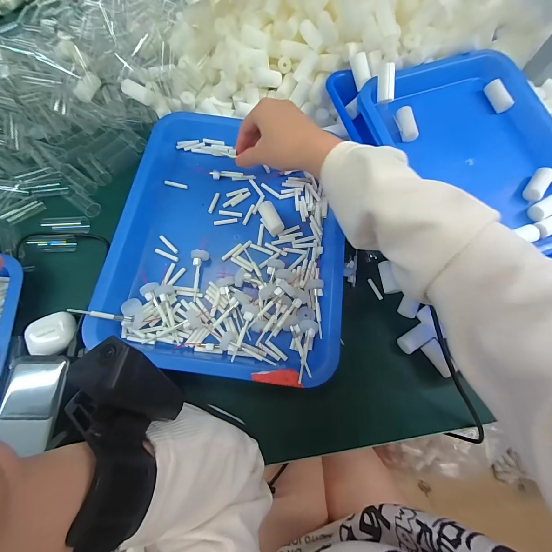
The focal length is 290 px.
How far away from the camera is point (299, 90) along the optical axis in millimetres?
407

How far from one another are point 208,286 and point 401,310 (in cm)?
24.0

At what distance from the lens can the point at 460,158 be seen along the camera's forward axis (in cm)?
41.3

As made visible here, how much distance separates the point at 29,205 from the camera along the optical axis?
384 mm

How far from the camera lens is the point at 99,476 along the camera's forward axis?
127 millimetres

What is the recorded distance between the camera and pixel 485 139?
0.400 m

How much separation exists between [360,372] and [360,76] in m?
0.389

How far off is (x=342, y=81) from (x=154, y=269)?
1.153 feet

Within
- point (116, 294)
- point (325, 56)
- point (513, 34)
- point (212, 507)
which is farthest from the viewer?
point (513, 34)

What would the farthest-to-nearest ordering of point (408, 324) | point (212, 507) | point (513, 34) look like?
point (513, 34) → point (408, 324) → point (212, 507)

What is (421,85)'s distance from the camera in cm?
41.6

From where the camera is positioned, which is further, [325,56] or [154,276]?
[325,56]

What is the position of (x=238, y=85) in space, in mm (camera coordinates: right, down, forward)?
(-55, -277, 418)

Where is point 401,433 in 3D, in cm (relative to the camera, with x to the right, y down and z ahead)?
(14.8, 18.5, 33.7)

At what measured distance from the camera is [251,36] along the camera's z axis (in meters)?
0.399

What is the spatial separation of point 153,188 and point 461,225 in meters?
0.348

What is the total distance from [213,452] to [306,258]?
230 millimetres

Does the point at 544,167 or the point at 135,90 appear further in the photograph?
the point at 135,90

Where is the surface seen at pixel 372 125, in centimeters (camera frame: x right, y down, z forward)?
(11.9, -18.7, 35.7)

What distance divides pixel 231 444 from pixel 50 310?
0.282 metres

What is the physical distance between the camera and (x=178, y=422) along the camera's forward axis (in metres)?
0.196

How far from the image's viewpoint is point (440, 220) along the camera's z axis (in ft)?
0.681

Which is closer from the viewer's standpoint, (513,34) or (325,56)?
(325,56)
